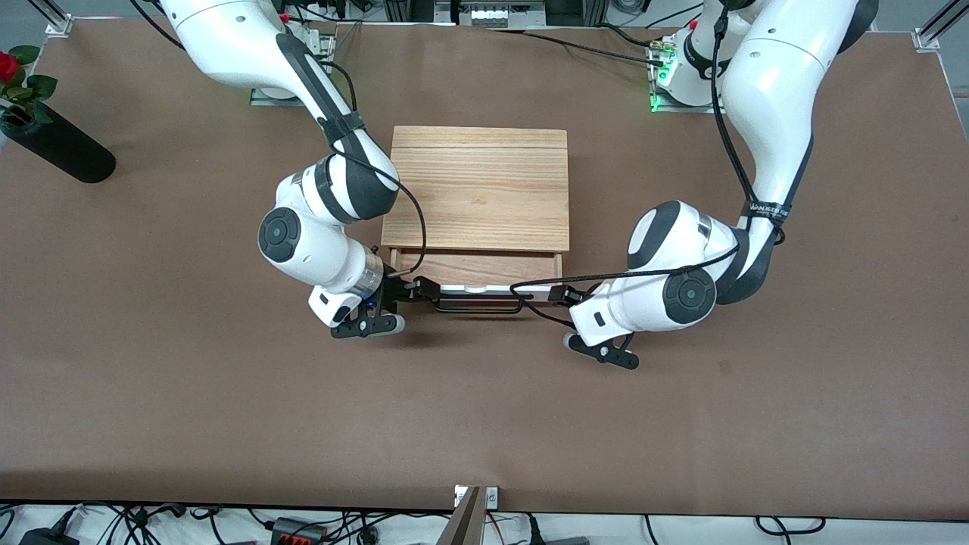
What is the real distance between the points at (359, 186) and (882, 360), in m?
1.123
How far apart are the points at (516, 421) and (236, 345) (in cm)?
62.1
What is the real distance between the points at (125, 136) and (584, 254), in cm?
117.2
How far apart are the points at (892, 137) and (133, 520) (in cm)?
188.2
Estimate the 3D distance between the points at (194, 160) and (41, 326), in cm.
48.8
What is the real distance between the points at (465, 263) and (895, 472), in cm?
94.9
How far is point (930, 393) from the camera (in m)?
1.025
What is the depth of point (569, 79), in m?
1.280
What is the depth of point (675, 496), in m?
0.964
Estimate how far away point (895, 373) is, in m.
1.034
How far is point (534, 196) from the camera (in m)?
0.938
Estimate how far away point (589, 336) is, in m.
0.713
